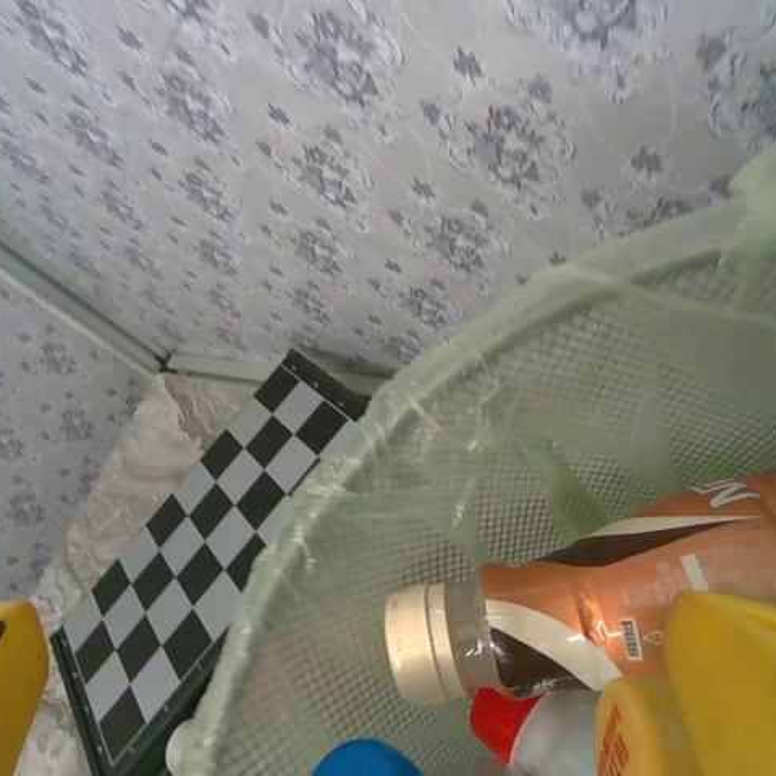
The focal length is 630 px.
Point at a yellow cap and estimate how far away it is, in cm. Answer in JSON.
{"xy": [419, 647], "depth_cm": 16.8}
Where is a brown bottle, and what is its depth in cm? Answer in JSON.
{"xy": [574, 618], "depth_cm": 16.0}
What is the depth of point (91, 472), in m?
0.814
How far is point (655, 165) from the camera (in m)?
0.268
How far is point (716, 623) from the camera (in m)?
0.081
